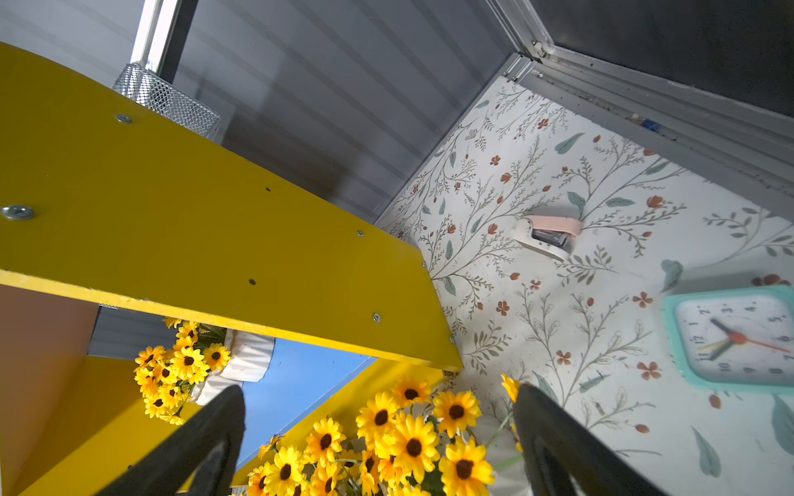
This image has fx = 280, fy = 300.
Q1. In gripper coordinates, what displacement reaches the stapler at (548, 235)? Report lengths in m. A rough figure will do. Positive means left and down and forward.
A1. -0.18, 0.04, 0.22

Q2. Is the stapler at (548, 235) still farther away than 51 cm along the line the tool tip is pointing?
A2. no

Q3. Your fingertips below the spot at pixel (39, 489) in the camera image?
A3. no

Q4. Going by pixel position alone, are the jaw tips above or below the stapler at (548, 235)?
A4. below

